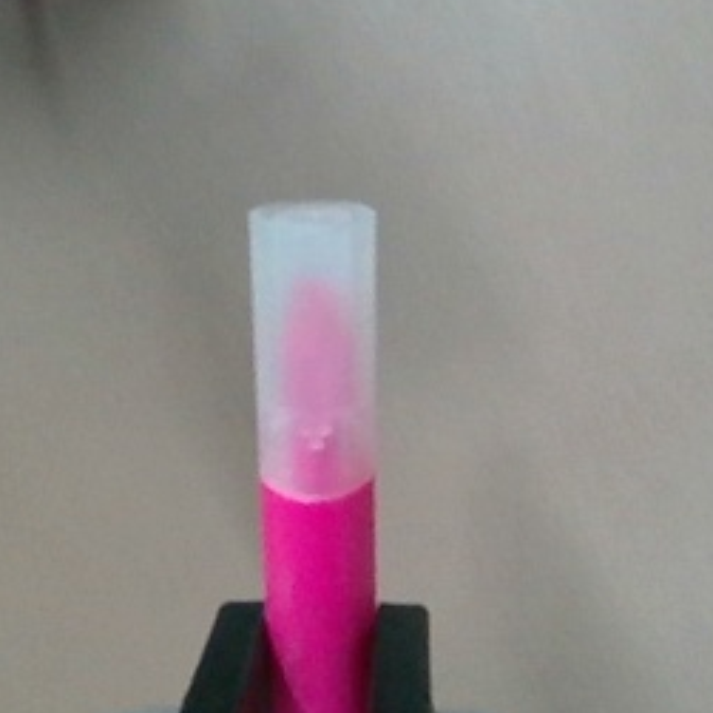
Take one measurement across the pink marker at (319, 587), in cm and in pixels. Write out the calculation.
Actual size ≈ 1.4 cm
Opposite edges: (265, 588), (373, 587)
Size in the image = √((373 − 265)² + (588 − 587)²) = 108 px
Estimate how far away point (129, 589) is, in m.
0.306
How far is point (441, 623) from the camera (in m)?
0.288
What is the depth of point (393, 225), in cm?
29.3
